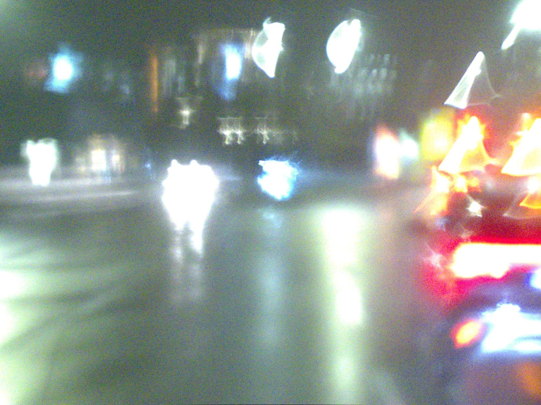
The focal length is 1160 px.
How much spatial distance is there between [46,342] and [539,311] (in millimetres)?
5223

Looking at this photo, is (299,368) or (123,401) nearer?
(123,401)

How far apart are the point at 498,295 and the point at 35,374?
391 centimetres

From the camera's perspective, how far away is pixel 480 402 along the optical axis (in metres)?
7.39

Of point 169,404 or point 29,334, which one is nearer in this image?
point 169,404

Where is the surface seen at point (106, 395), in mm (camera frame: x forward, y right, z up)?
(8230, -1166, -1367)

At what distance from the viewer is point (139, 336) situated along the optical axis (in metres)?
11.4

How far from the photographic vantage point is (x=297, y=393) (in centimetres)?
861

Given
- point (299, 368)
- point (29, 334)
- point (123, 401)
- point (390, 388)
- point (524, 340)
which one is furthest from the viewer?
point (29, 334)

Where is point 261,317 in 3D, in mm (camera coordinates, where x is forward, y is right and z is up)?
(12995, -102, -1283)

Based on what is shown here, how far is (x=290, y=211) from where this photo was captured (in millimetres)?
55908

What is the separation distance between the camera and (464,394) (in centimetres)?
751

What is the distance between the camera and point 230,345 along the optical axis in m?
11.0

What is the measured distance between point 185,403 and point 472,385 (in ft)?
6.83

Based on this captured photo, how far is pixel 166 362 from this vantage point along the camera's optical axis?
9.70 m

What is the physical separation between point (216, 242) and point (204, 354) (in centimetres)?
4593

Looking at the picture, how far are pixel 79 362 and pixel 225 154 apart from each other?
46609 mm

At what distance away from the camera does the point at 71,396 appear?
8.28 m

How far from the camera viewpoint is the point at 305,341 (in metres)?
11.3

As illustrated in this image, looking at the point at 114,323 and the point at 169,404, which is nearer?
the point at 169,404

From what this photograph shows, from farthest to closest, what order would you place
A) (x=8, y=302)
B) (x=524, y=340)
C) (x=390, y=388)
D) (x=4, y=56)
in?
1. (x=4, y=56)
2. (x=8, y=302)
3. (x=390, y=388)
4. (x=524, y=340)

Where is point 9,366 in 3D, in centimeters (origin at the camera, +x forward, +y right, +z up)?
(945, -213, -133)

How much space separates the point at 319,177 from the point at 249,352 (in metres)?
45.5
